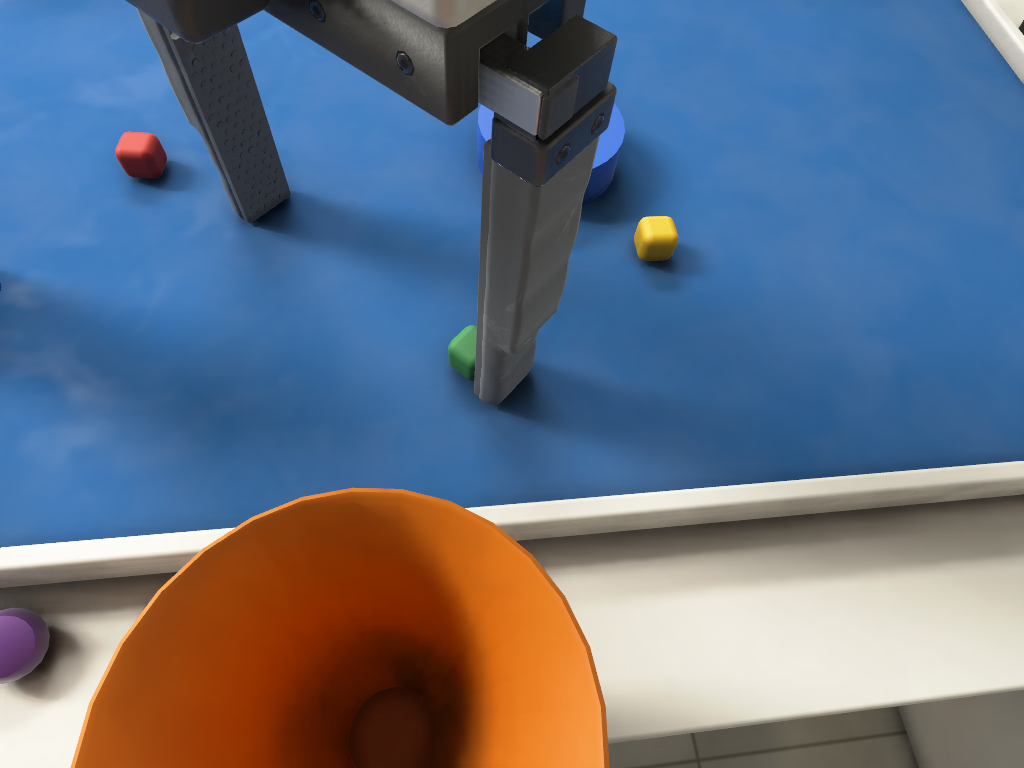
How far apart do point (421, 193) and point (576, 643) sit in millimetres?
223

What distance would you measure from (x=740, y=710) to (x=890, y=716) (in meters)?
1.070

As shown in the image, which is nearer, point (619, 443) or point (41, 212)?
point (619, 443)

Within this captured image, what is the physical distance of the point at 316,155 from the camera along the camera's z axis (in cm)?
30.1

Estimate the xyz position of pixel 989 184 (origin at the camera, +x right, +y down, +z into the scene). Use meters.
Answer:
(0.245, -0.102, 0.325)

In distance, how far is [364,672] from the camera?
0.626 ft

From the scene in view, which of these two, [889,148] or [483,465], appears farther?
[889,148]

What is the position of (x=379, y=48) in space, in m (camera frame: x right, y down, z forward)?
(-0.026, -0.066, 0.124)

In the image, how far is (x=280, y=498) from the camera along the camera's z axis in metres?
0.221

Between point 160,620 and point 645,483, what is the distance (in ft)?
0.523

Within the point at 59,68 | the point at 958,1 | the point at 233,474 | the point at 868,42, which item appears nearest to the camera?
the point at 233,474

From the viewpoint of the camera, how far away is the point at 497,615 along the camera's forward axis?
154 mm

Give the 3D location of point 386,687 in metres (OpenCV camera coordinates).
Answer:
(-0.040, 0.096, 0.201)

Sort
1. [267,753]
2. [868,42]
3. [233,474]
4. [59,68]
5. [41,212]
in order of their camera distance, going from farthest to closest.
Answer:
[868,42]
[59,68]
[41,212]
[233,474]
[267,753]

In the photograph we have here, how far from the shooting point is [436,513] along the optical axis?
0.145 metres

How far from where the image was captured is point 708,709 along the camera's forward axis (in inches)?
8.25

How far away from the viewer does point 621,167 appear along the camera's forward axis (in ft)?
1.023

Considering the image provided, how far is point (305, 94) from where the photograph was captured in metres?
0.321

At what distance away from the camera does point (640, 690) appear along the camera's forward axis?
21.1 cm

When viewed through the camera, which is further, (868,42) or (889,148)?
(868,42)

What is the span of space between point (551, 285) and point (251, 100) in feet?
0.477

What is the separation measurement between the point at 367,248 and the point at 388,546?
0.160 metres

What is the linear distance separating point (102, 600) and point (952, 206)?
404mm
